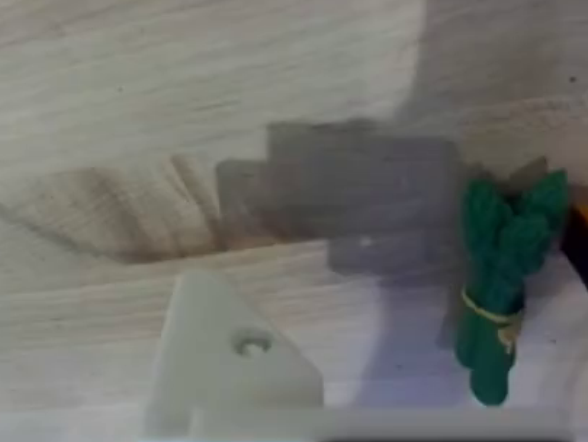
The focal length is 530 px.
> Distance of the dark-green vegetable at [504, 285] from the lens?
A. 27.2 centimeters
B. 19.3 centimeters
B
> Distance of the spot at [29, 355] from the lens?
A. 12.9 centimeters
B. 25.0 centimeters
B
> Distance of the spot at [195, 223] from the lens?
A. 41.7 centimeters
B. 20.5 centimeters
B
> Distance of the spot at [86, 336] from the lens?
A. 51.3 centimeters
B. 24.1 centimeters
B
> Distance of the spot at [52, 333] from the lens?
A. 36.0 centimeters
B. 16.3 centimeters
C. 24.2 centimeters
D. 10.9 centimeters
C
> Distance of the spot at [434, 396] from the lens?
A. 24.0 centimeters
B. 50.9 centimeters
A
